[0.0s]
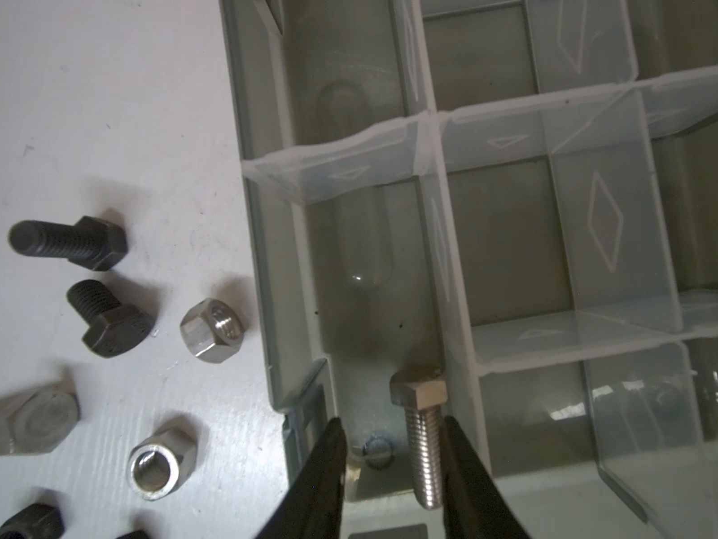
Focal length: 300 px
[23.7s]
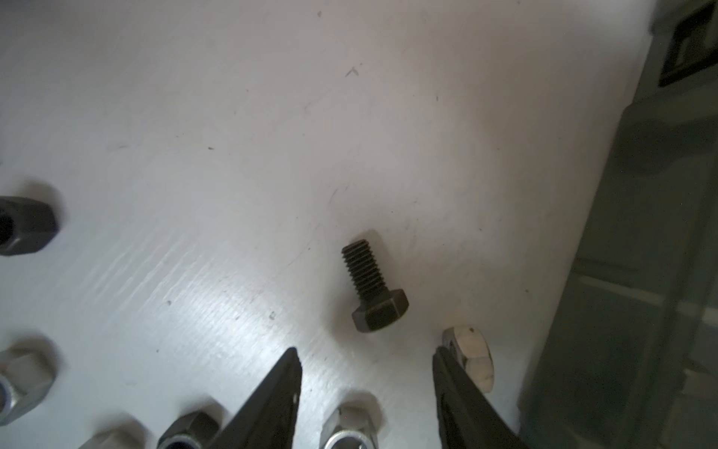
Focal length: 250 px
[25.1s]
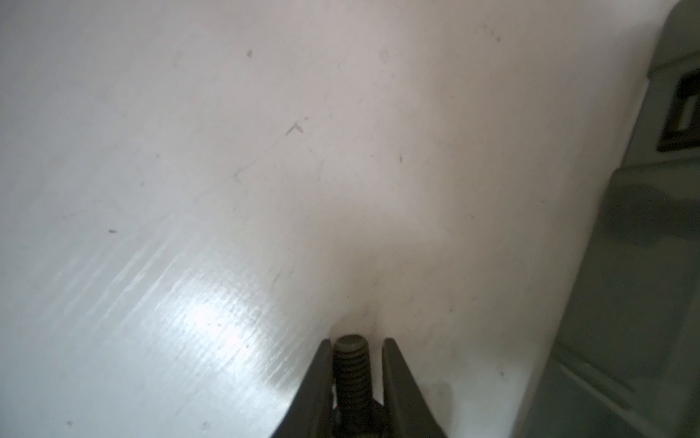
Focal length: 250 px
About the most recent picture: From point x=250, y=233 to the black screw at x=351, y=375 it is 2 in.
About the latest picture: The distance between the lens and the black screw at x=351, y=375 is 3 in.
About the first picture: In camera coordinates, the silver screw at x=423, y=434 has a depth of 5 in.
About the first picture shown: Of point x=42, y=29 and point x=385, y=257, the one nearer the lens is point x=385, y=257.
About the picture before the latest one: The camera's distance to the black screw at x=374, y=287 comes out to 4 in.
